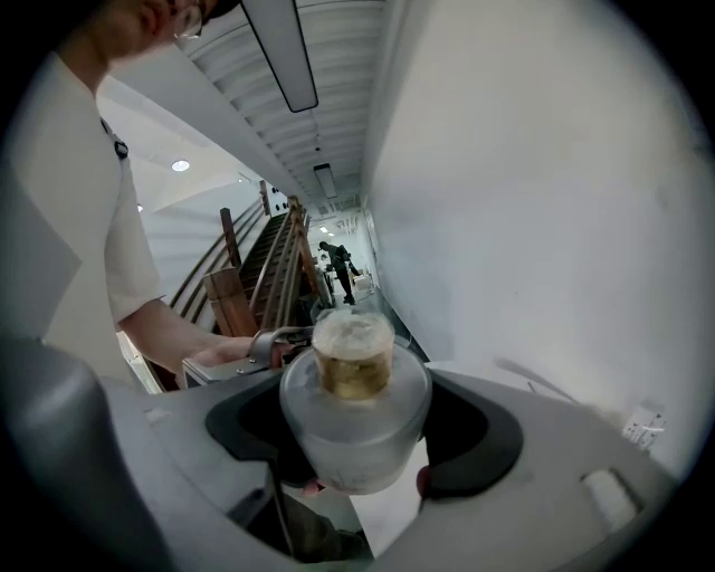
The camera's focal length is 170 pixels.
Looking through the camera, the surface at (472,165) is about 0.455 m away.
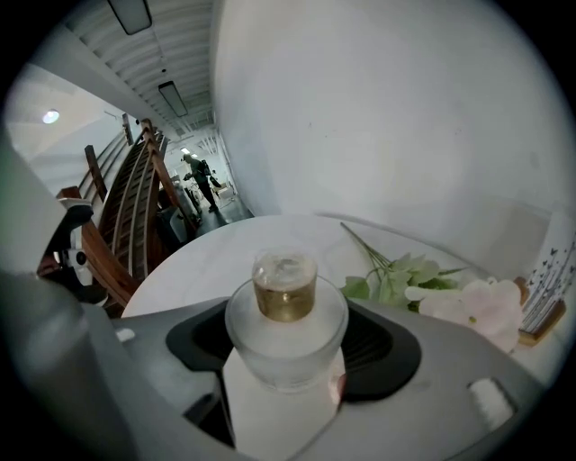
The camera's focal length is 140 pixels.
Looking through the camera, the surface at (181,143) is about 3.206 m away.
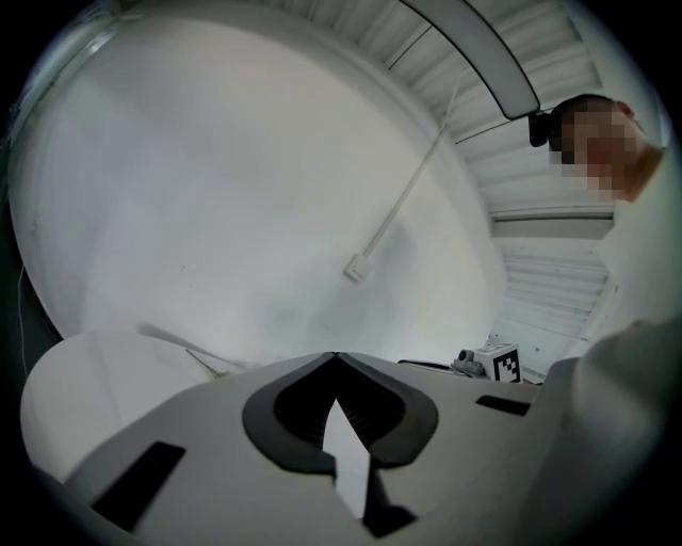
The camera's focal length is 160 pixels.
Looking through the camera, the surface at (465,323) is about 1.090 m away.
